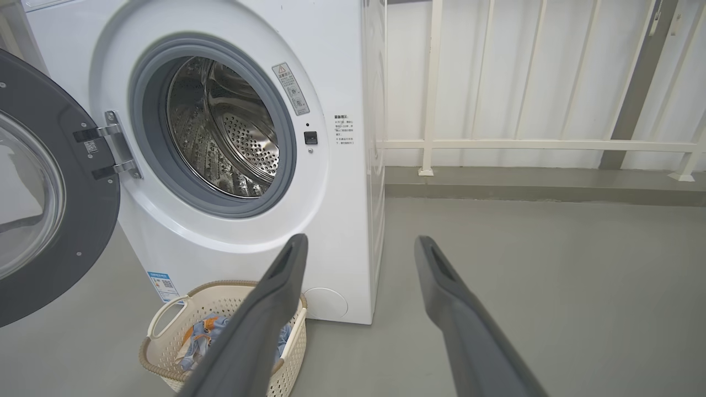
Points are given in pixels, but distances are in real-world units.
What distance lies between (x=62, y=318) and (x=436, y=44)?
1.475 metres

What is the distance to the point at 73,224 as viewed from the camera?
462 mm

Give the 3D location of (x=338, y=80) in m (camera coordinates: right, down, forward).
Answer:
(-0.019, -0.160, 0.390)

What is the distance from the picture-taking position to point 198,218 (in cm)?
57.5

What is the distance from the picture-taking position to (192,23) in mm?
401

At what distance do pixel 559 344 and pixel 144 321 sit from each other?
3.189 ft

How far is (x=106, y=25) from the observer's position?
0.409 meters

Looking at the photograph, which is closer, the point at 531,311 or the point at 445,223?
the point at 531,311

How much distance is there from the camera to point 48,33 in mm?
435

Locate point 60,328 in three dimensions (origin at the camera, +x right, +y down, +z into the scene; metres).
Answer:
(-0.747, 0.349, 0.665)

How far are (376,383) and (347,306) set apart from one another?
151 mm

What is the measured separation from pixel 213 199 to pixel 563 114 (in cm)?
134.0

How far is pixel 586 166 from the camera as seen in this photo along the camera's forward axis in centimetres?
126.6

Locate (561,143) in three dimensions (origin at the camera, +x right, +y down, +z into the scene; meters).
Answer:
(0.885, -0.213, 1.149)

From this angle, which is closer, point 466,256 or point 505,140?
point 466,256

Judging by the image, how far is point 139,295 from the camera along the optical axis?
76.5 centimetres

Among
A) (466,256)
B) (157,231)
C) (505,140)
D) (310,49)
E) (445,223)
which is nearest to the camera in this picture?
(310,49)

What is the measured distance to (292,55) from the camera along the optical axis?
0.397m

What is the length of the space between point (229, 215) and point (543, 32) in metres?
1.251

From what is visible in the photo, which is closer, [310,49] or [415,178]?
[310,49]

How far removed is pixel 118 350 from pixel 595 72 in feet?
5.751

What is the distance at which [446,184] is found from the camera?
1192mm

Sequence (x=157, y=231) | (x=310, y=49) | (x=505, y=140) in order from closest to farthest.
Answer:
(x=310, y=49) → (x=157, y=231) → (x=505, y=140)
